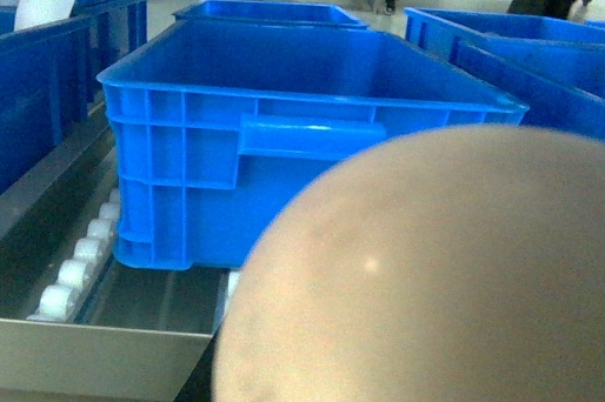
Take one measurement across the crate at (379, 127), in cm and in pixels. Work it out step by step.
Real size ~ 30.8 cm
Edges: (116, 152), (522, 114)
Size in the image = sqrt((522 - 116)**2 + (152 - 114)**2) = 408 px
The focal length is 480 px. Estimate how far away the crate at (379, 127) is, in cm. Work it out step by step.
Depth = focal length * real size / size in the image = 480 * 30.8 / 408 = 36.2 cm
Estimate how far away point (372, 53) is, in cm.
71.3
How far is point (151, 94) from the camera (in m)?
0.34
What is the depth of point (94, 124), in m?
0.69
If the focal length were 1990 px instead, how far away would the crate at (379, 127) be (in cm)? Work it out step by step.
Depth = focal length * real size / size in the image = 1990 * 30.8 / 408 = 150.2 cm
